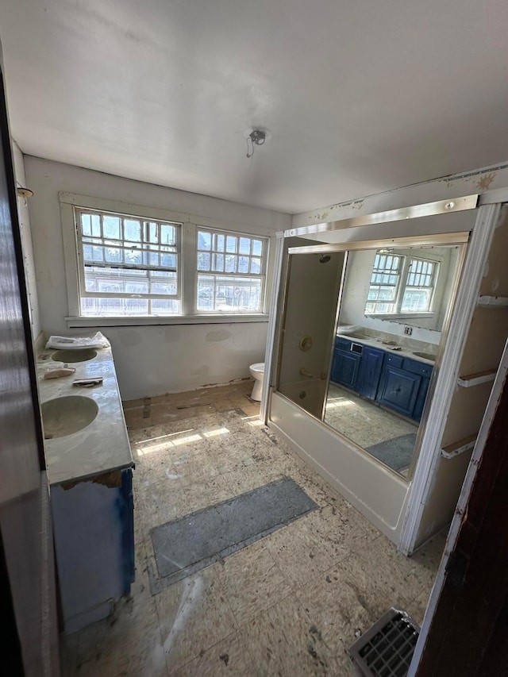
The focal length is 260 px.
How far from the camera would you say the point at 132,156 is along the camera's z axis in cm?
210

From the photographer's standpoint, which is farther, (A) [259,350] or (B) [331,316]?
(A) [259,350]

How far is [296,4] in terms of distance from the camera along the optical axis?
873 mm

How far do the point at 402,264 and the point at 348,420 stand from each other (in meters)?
1.49

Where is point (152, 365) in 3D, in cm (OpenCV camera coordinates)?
(-119, 31, 308)

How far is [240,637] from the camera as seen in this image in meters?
1.10

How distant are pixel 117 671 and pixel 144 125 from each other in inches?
105

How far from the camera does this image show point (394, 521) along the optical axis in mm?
1570

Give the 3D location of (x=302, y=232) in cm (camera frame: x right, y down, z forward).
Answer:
(40, -87, 218)

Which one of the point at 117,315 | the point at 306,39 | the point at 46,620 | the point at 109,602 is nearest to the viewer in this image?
the point at 46,620

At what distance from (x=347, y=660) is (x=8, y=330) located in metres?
1.65

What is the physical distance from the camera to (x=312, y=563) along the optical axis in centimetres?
141

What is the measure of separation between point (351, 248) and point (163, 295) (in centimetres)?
207

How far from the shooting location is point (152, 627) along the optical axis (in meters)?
1.12

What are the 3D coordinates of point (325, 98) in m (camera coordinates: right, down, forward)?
(0.35, -1.18, 1.30)

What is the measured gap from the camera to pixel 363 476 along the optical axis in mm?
1746

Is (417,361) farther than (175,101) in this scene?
Yes

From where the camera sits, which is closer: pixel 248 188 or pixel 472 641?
pixel 472 641

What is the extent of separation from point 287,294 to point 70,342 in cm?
198

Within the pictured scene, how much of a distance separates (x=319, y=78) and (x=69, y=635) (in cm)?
260

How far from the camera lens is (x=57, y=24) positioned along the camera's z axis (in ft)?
3.28

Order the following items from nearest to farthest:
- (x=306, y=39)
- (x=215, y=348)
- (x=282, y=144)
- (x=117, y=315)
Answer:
(x=306, y=39)
(x=282, y=144)
(x=117, y=315)
(x=215, y=348)

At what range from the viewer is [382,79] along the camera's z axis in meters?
1.16
